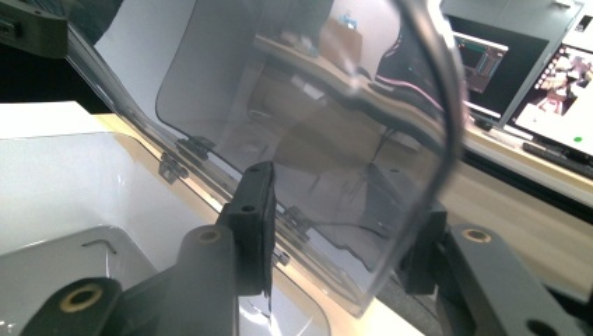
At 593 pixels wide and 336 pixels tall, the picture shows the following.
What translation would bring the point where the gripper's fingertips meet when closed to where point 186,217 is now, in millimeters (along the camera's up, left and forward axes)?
(-32, 92, 118)

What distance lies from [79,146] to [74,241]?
8.7 centimetres

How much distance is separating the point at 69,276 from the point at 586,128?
1616 mm

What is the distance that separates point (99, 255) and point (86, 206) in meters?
0.044

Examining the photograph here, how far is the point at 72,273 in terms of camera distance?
0.235m

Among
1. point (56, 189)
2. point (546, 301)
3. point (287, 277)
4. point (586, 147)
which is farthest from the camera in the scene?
point (586, 147)

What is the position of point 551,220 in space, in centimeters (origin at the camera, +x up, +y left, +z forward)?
(-18.6, -89.8, 105.8)

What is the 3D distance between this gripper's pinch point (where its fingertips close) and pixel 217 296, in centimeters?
6.7

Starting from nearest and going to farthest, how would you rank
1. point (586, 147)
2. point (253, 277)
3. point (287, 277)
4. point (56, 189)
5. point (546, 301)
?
1. point (546, 301)
2. point (253, 277)
3. point (287, 277)
4. point (56, 189)
5. point (586, 147)

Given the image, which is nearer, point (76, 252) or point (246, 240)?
point (246, 240)

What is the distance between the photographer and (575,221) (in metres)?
1.023

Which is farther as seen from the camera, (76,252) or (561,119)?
(561,119)

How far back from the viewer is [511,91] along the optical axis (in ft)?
4.240

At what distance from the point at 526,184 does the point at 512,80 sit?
0.737m

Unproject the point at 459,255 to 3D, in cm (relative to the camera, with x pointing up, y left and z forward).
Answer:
(-1.8, -3.4, 6.3)

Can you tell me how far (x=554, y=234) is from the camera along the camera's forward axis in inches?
41.79

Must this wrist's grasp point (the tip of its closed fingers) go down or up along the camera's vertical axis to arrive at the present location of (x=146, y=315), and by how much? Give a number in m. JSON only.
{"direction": "down", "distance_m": 0.018}

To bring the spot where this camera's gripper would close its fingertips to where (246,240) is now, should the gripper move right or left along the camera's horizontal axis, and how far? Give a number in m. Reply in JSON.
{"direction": "left", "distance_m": 0.020}

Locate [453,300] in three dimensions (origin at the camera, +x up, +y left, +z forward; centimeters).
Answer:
(-2.9, -3.4, 6.6)

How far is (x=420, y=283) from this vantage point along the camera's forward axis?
73 millimetres

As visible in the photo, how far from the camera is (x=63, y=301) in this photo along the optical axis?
0.166 ft

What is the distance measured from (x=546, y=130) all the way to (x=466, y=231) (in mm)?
1544

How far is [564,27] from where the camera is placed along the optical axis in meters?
3.142

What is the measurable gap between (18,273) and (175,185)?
0.427 feet

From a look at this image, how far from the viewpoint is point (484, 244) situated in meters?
0.065

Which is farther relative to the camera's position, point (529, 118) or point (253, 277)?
point (529, 118)

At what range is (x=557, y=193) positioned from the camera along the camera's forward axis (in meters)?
0.744
